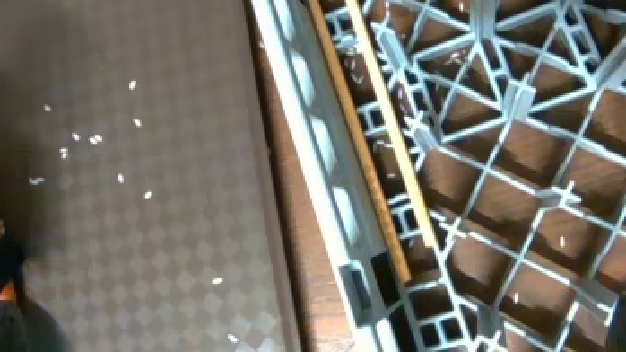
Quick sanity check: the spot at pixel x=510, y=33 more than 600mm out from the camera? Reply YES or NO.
NO.
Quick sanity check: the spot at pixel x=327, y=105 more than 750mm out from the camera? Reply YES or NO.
NO.
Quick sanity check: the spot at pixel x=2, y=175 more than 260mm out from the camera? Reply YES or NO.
YES.
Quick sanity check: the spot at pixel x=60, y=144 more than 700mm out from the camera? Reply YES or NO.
NO.
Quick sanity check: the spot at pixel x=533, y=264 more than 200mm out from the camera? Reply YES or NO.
YES.
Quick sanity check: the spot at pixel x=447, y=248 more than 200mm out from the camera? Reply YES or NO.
YES.
